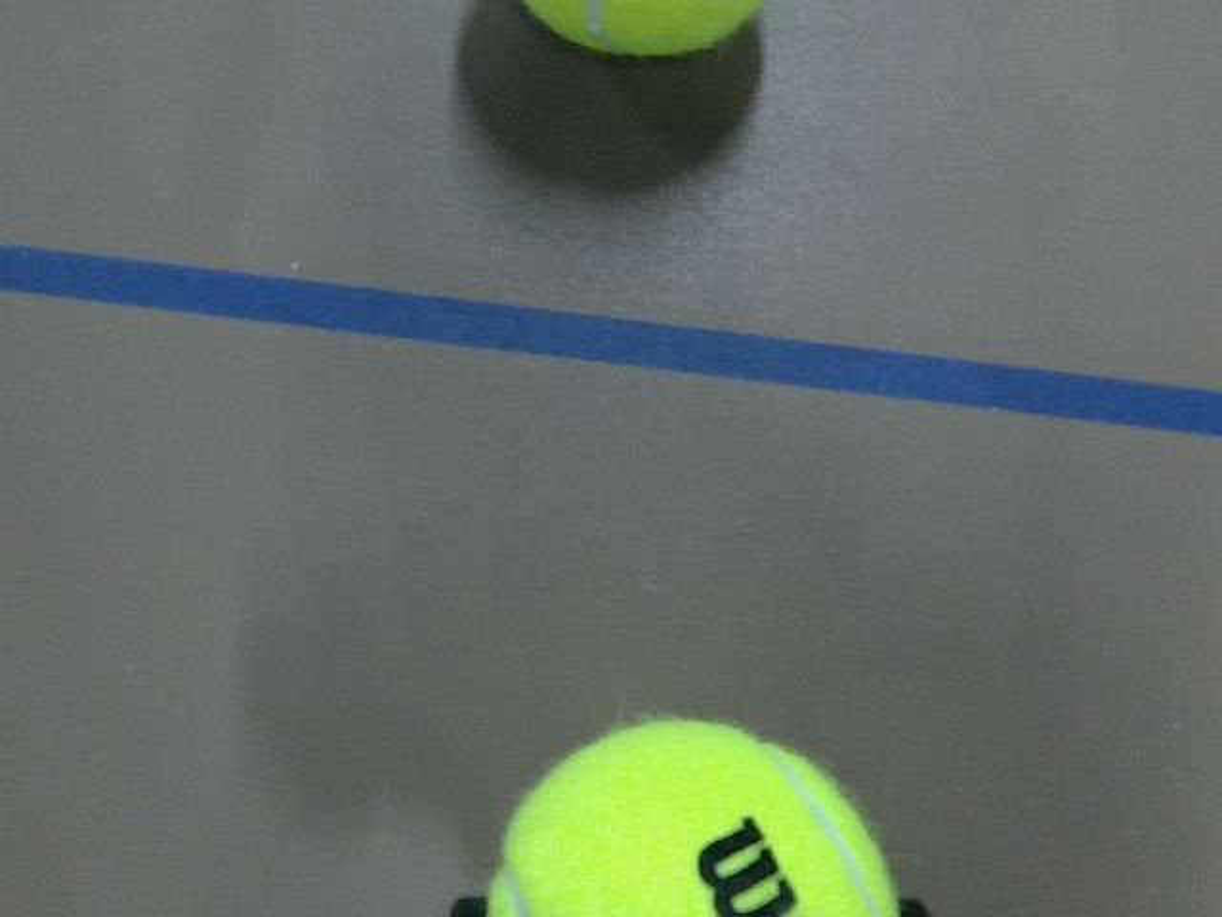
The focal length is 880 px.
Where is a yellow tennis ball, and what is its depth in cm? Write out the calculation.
Pixel: (673, 816)
Opposite edges: (512, 818), (860, 818)
Size in the image = 860 - 512 = 348 px
Real size: about 5.3 cm
Depth = focal length * real size / size in the image = 880 * 5.3 / 348 = 13.4 cm
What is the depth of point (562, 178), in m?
0.197
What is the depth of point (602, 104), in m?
0.199
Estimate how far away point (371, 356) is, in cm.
19.0
